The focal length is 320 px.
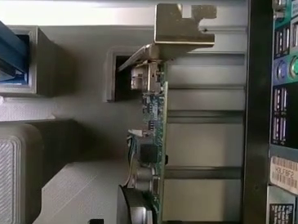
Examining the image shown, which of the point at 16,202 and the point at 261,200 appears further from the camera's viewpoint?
the point at 261,200

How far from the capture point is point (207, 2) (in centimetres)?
23.3

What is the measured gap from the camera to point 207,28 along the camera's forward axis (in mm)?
233

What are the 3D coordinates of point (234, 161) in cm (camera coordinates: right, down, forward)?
(5.9, 3.5, 23.3)

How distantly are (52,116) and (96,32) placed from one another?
6.4 centimetres

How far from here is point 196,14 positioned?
101 millimetres

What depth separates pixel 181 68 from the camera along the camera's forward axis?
231mm

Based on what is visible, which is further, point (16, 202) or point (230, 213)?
point (230, 213)

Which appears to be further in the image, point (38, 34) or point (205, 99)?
point (205, 99)

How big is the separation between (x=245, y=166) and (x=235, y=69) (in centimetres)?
6.7

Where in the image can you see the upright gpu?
[150, 128]

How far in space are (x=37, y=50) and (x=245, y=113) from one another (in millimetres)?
135

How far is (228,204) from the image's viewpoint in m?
0.23

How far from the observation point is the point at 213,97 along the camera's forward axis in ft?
0.76

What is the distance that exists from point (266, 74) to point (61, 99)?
134 mm

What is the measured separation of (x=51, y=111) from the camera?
8.45 inches

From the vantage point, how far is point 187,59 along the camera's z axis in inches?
9.12

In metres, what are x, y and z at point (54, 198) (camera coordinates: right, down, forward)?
(-0.066, 0.060, 0.213)
